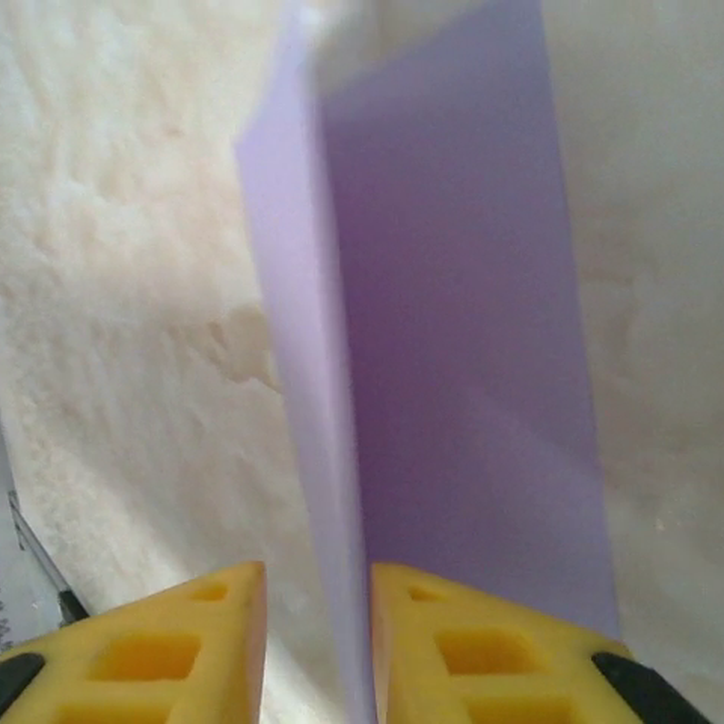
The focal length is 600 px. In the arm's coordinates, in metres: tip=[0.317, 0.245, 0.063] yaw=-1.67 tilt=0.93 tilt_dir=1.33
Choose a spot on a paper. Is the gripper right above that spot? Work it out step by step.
Paper: at (403, 196)
Spot straight below the gripper: (513, 490)
Gap right in the picture ≈ -0.034 m
Gap up in the picture ≈ 0.057 m
Picture right, in the arm's axes = (cos(yaw), sin(yaw)) = (cos(-1.67), sin(-1.67)) = (-0.099, -0.995)
Picture up, in the arm's axes = (-sin(yaw), cos(yaw)) = (0.995, -0.099)
Move = gap right * picture right + gap up * picture up = -0.034 * (-0.099, -0.995) + 0.057 * (0.995, -0.099) = (0.060, 0.028) m
New position = tip + move = (0.317, 0.245) + (0.060, 0.028) = (0.377, 0.273) m
Distance to move = sqrt(0.060^2 + 0.028^2) = 0.066 m
Lined up (within 0.02 m)? 0.066 >= 0.02, so no
